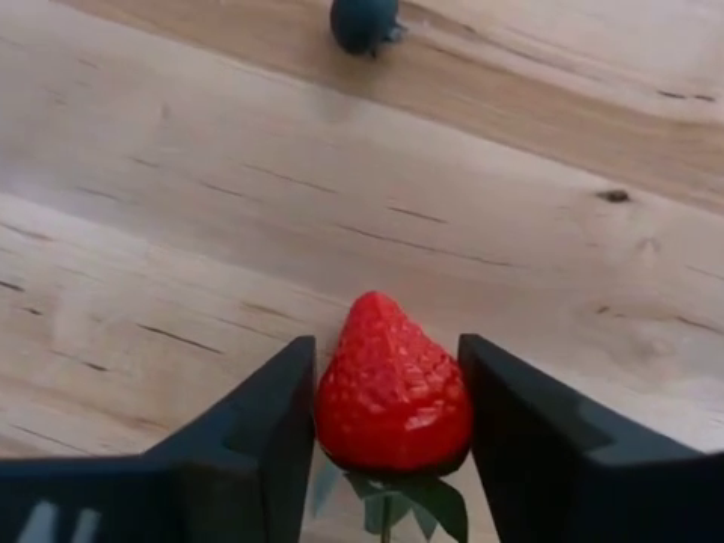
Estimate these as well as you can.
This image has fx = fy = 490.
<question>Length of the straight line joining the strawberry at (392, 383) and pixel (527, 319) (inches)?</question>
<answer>1.7 in.</answer>
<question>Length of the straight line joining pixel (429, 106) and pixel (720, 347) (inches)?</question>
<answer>3.5 in.</answer>
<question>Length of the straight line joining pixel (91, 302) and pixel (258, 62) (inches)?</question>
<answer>2.7 in.</answer>
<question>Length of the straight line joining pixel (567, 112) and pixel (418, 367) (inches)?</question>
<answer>2.6 in.</answer>
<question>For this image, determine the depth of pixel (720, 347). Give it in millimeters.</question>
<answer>116 mm.</answer>
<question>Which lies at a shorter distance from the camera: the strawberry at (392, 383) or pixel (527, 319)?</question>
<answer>The strawberry at (392, 383).</answer>
